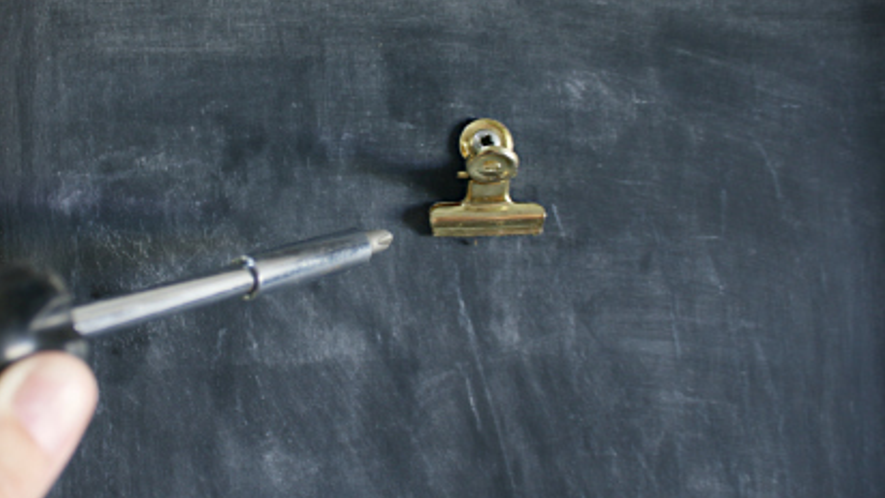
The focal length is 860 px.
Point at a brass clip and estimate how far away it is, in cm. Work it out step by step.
Position in the image: (486, 189)
Edges: (486, 235), (490, 119)
Apparent size = √((490 − 486)² + (235 − 119)²) = 116 px
True size ≈ 3.6 cm
Depth = focal length × true size / apparent size = 860 × 3.6 / 116 = 26.7 cm
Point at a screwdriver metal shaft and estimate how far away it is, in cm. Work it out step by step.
Position in the image: (235, 282)
Edges: (76, 325), (389, 239)
Apparent size = √((389 − 76)² + (325 − 239)²) = 325 px
True size ≈ 7.7 cm
Depth = focal length × true size / apparent size = 860 × 7.7 / 325 = 20.4 cm
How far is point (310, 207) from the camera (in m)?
0.272
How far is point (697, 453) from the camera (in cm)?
27.1
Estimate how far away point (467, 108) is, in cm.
27.3
